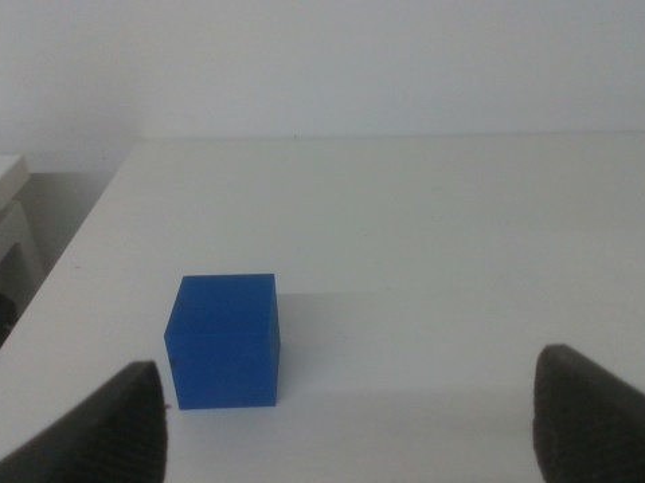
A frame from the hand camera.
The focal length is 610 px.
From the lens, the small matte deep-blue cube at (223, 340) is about 11.9 inches away.
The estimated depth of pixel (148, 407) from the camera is 4.2 inches.
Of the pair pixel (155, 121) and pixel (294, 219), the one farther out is pixel (155, 121).
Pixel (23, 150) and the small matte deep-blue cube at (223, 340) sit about 18.5 inches from each other.
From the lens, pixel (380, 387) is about 13.0 inches away.
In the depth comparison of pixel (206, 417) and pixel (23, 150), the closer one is pixel (206, 417).
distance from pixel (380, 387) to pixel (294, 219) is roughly 7.8 inches
